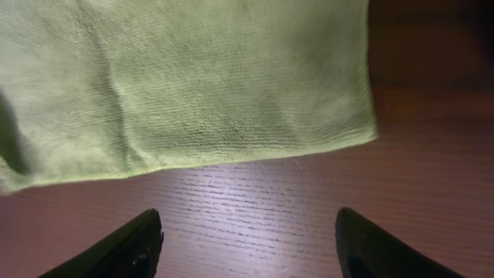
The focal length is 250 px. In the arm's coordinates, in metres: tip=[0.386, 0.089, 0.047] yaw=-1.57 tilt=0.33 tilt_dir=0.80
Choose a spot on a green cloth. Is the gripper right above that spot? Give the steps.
Green cloth: pixel (153, 85)
Going straight down, the gripper lands at: (268, 177)
Offset right in the picture ≈ -0.073 m
Offset up in the picture ≈ 0.054 m
Picture right, in the arm's axes = (cos(yaw), sin(yaw)) = (cos(-1.57), sin(-1.57)) = (0.001, -1.000)
Picture up, in the arm's axes = (-sin(yaw), cos(yaw)) = (1.000, 0.001)
Move = offset right * picture right + offset up * picture up = -0.073 * (0.001, -1.000) + 0.054 * (1.000, 0.001) = (0.054, 0.073) m
Target = tip + move = (0.386, 0.089) + (0.054, 0.073) = (0.440, 0.162) m
Length of the move = sqrt(0.054^2 + 0.073^2) = 0.091 m
Lined up (within 0.02 m)? 0.091 >= 0.02, so no
